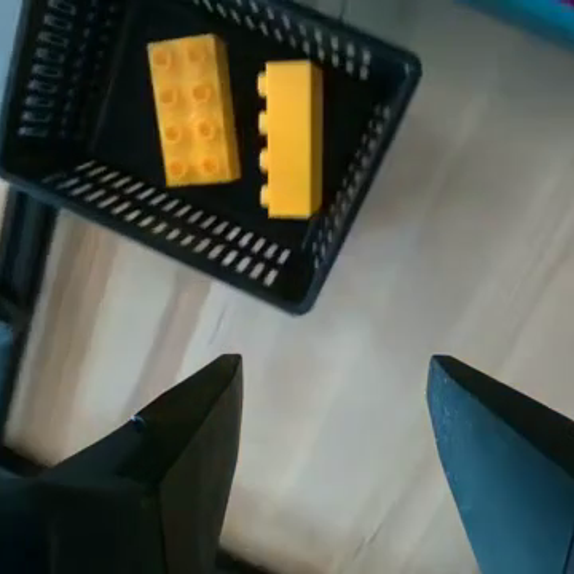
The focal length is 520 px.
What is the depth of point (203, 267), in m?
0.225
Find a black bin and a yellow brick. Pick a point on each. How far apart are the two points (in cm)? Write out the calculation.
Black bin: at (78, 157), depth ≈ 26.1 cm
Yellow brick: at (185, 58), depth ≈ 22.7 cm
Gap in the image plane ≈ 7.1 cm
Depth gap = 26.1 - 22.7 = 3.4 cm
Distance = √(gap in the image plane² + depth gap²) = √(7.1² + 3.4²) = 7.9 cm
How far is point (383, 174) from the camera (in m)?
0.253
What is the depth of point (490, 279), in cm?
25.9
